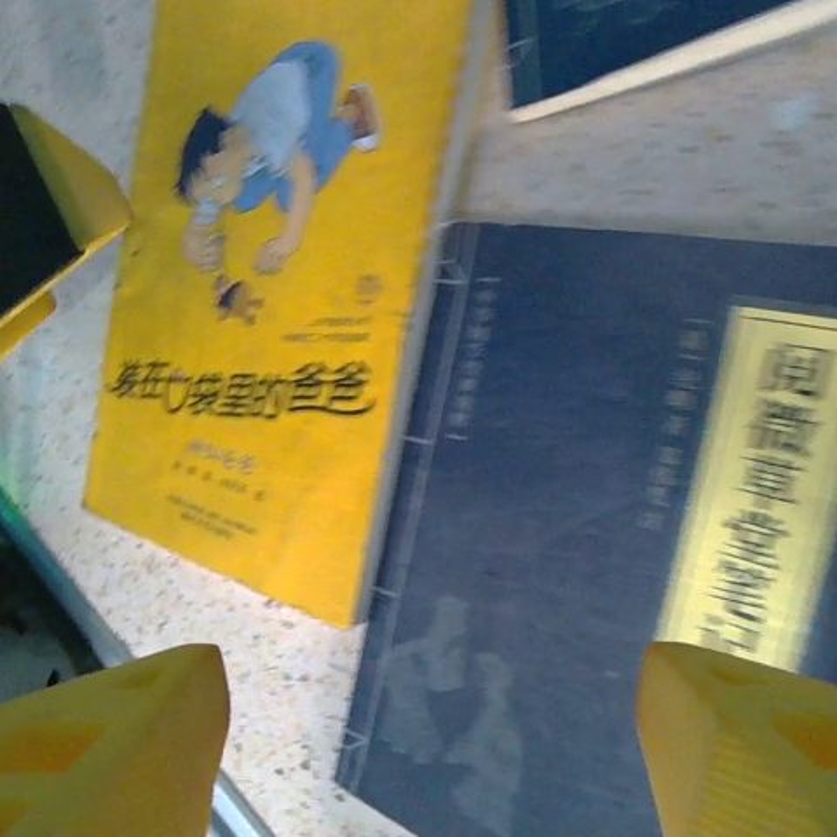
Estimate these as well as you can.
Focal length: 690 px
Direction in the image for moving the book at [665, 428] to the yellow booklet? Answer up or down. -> Up
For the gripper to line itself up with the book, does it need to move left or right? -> Right
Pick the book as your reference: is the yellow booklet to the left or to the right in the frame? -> Left
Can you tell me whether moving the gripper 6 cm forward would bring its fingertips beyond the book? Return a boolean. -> False
